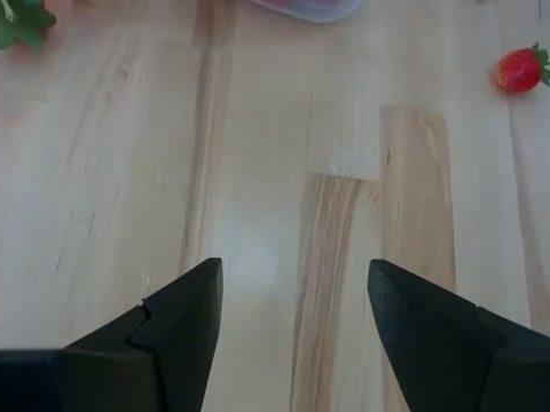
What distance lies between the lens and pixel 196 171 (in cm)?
18.5

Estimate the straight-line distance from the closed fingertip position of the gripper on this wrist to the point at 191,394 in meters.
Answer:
0.045

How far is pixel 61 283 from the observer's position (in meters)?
0.159

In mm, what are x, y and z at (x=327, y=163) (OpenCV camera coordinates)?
(28, -23, 201)

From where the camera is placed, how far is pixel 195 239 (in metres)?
0.176

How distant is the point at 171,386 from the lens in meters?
0.064

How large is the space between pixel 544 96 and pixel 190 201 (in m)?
0.237

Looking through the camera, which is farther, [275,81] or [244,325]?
[275,81]

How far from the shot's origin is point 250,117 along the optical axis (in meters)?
0.199

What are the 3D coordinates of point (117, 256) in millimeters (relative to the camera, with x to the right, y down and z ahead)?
(-72, 23, 167)

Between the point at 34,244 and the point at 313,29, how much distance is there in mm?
189

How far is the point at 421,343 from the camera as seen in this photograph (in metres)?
0.078

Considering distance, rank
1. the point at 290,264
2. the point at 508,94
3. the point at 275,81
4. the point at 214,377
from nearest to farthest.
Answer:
the point at 214,377, the point at 290,264, the point at 275,81, the point at 508,94

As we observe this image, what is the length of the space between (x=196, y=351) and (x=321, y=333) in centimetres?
11.1

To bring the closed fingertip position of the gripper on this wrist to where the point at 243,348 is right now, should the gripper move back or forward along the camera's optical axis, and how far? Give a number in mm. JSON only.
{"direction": "forward", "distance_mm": 59}

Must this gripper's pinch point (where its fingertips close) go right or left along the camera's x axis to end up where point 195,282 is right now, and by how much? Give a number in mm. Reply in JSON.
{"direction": "left", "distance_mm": 25}

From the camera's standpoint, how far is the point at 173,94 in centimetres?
19.3

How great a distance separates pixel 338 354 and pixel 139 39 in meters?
0.192

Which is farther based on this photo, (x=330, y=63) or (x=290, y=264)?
(x=330, y=63)

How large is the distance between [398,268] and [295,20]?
178 millimetres

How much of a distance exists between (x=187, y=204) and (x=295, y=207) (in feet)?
0.177

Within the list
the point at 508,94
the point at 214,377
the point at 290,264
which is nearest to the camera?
the point at 214,377

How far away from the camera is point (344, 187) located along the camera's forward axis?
0.200 meters

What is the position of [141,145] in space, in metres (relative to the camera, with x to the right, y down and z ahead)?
(-0.066, -0.030, 0.182)

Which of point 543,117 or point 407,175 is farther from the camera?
point 543,117

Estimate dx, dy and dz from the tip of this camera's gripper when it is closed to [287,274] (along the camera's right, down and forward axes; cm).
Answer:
(-0.1, 1.3, 7.2)

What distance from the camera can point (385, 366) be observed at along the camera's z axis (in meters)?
0.180
